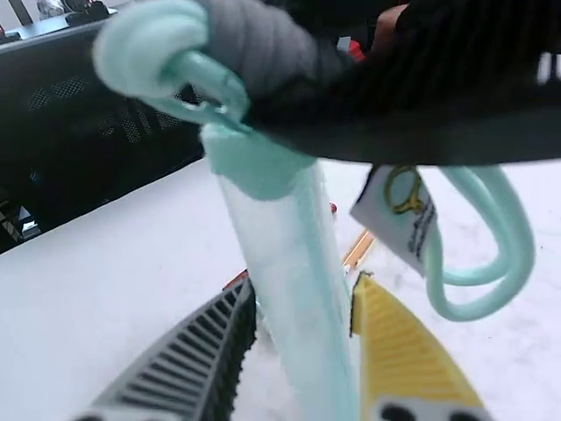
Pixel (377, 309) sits 116 millimetres from the camera.
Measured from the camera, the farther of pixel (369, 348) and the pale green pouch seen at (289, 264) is the pale green pouch seen at (289, 264).
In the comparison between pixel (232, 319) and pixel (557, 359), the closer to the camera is pixel (232, 319).
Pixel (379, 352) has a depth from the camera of 98 millimetres.
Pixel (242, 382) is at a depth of 283 millimetres.
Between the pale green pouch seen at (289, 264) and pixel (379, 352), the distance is 37 millimetres.
